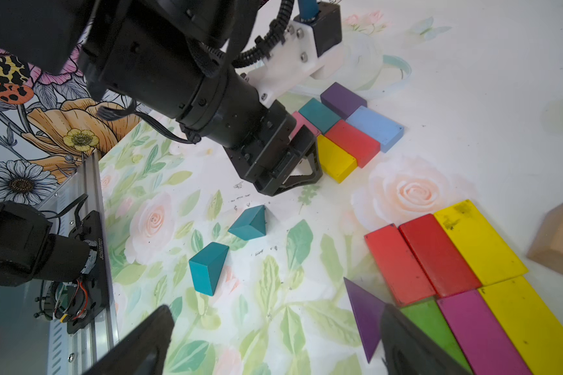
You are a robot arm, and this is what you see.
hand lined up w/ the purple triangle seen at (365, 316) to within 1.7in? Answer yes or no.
no
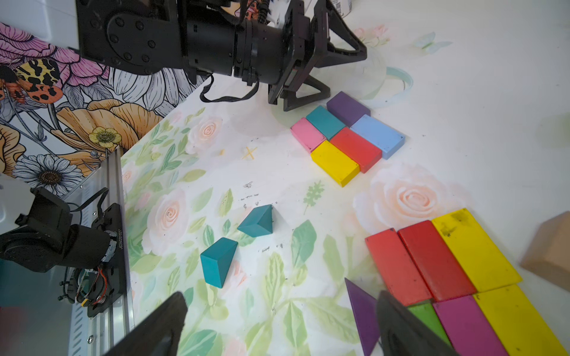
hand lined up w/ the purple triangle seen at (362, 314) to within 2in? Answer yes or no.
no
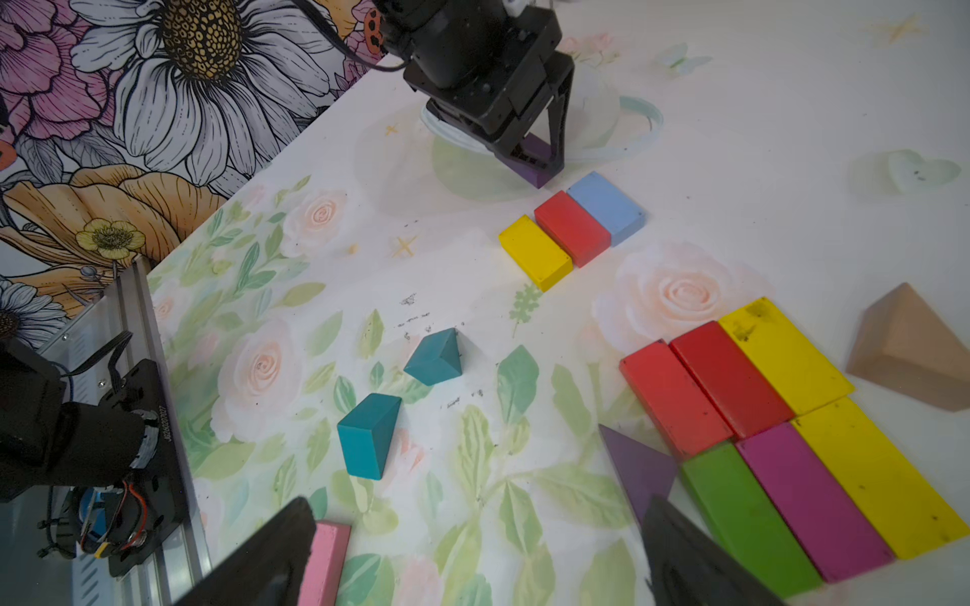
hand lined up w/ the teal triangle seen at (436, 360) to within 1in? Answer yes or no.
no
